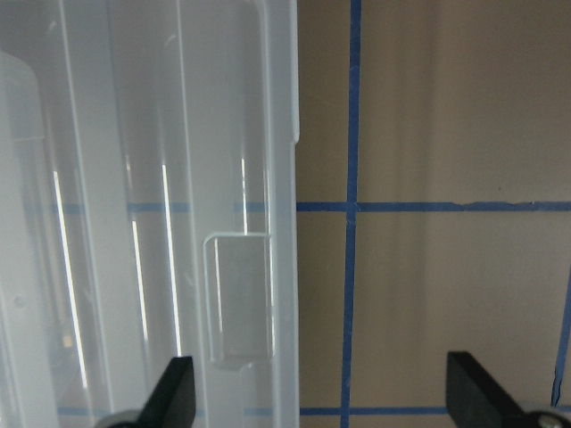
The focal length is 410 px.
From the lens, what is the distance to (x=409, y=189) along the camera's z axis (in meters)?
0.417

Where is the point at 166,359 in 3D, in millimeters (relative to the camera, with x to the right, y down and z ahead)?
(-133, 159, 442)

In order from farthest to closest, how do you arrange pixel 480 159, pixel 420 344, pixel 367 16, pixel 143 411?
pixel 420 344
pixel 480 159
pixel 367 16
pixel 143 411

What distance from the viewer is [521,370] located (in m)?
0.460

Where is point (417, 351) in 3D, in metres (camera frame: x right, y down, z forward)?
(0.139, 0.155, 0.455)

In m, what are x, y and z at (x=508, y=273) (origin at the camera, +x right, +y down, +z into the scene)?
(0.230, 0.066, 0.435)

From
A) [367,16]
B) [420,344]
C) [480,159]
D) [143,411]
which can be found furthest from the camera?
[420,344]

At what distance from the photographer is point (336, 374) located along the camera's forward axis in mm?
461

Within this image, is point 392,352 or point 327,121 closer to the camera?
point 327,121

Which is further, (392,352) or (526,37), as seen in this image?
(392,352)

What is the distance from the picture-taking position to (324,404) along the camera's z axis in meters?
0.469

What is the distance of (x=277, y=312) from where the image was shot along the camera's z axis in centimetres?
24.9

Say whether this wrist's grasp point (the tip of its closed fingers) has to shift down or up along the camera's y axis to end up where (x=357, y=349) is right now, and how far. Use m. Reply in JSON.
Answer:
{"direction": "down", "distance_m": 0.092}

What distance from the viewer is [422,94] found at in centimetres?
39.8

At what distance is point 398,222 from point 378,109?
116mm

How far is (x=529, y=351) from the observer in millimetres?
455

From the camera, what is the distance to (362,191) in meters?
0.417

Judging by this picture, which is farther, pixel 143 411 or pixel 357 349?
pixel 357 349

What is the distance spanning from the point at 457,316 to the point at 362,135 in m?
0.222

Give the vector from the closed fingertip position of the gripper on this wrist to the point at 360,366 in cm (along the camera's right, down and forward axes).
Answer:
(6.7, 11.3, 29.9)

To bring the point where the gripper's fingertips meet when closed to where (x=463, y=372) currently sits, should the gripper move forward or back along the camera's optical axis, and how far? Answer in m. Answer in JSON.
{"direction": "back", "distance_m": 0.028}

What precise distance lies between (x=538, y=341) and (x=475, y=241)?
0.141 metres

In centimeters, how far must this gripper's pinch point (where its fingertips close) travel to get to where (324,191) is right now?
27.1

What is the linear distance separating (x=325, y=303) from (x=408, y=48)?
0.883 ft

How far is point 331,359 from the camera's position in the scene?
0.457 metres

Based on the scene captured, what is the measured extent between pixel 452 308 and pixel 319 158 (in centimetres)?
21.7

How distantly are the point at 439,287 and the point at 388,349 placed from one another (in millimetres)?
88
